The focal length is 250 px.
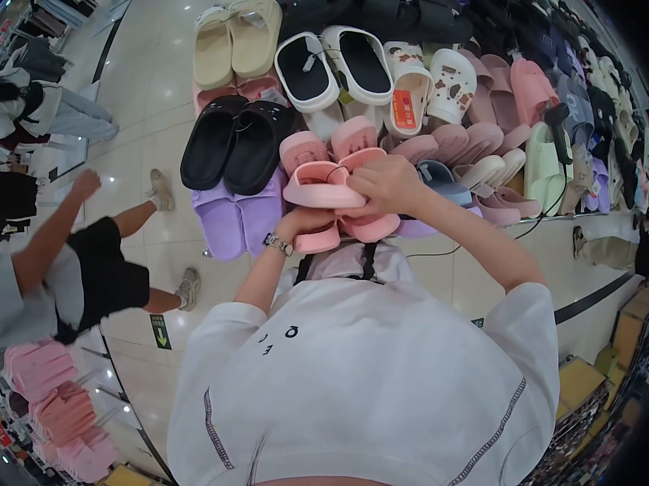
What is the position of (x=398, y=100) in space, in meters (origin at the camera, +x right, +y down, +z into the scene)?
(0.171, -0.313, 0.469)

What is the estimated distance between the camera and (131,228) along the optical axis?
0.963m

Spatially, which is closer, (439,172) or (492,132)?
(492,132)

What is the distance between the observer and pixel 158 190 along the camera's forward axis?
47.90 inches

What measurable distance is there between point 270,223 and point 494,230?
1.334ft

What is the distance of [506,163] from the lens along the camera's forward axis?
411 millimetres

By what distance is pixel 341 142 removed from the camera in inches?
15.31

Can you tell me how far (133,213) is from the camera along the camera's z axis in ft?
3.224

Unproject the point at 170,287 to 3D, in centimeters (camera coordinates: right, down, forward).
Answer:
(-90.7, 26.7, 125.9)

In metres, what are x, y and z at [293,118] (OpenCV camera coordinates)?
(-0.058, -0.259, 0.468)

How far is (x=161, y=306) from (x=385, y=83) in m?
1.382

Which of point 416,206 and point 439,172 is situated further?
point 439,172

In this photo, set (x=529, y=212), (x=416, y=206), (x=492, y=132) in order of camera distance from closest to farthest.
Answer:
(x=416, y=206) < (x=492, y=132) < (x=529, y=212)

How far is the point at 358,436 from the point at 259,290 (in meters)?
0.287

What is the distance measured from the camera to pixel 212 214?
480mm

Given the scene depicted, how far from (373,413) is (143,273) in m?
1.099

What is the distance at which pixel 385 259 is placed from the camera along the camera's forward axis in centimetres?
47.0

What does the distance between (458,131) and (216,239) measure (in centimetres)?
54.0

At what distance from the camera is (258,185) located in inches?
16.56

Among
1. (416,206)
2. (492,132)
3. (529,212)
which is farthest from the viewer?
(529,212)

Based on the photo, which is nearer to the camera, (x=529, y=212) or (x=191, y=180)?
(x=191, y=180)

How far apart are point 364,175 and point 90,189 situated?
30.98 inches

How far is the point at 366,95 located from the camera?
392 millimetres
